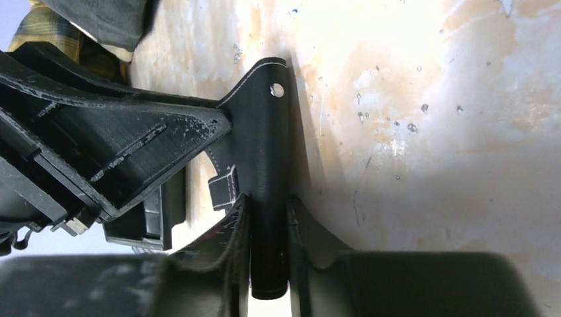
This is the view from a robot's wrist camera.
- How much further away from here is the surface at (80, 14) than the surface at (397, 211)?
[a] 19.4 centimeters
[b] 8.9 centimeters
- [a]
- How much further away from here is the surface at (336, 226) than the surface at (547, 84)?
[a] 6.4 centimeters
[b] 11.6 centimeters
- [a]
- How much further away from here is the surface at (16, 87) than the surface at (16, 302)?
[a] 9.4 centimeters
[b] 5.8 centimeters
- [a]
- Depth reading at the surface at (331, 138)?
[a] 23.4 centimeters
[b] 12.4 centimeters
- [b]
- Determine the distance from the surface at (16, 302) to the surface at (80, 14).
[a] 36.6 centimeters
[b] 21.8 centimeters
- [a]
